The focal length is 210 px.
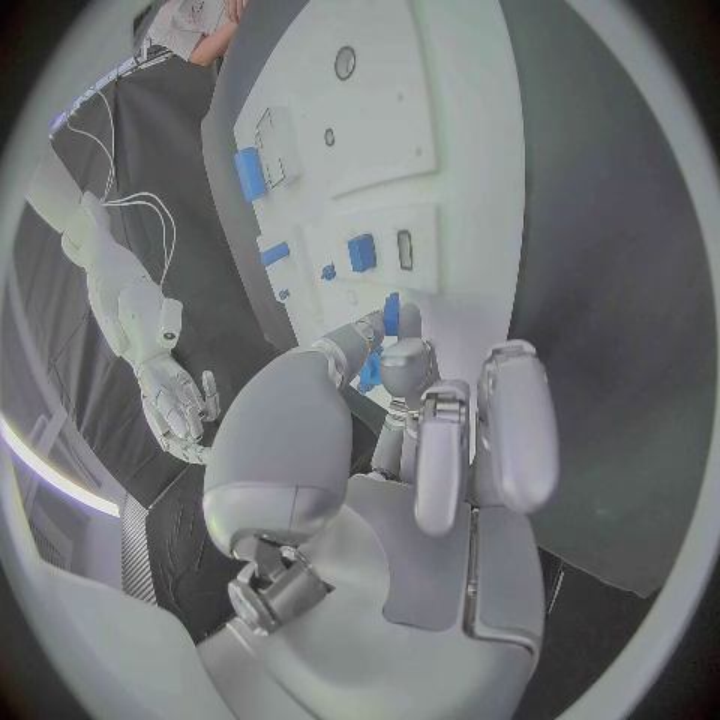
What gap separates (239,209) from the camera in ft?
1.202

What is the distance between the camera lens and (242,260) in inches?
20.58

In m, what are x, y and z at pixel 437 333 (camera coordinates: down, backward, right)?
(-0.019, -0.169, 0.063)

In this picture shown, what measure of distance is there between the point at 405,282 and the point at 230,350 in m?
1.372

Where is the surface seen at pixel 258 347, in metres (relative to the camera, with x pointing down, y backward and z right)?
(-0.081, -1.321, -0.740)

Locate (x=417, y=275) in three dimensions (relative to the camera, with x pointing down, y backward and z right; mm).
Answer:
(-52, -144, 40)

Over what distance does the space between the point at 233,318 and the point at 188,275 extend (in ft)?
1.178

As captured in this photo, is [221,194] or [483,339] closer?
[483,339]

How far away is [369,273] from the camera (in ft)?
0.589

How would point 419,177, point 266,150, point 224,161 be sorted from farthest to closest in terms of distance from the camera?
1. point 224,161
2. point 266,150
3. point 419,177

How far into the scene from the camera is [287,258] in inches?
10.67

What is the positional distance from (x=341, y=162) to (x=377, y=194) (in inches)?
1.52

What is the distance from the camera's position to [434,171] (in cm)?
10.1

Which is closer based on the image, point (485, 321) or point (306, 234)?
point (485, 321)

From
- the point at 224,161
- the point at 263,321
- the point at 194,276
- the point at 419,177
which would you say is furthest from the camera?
the point at 194,276

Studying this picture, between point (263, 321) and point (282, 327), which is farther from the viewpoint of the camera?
point (263, 321)

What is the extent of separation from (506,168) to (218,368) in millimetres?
1513

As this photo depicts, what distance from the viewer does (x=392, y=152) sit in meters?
0.106

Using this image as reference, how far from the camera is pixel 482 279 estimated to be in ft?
0.383

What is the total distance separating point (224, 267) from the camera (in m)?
0.937

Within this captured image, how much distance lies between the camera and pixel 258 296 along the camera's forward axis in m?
0.564

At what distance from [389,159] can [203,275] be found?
1198 millimetres

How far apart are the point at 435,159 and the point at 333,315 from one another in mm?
212
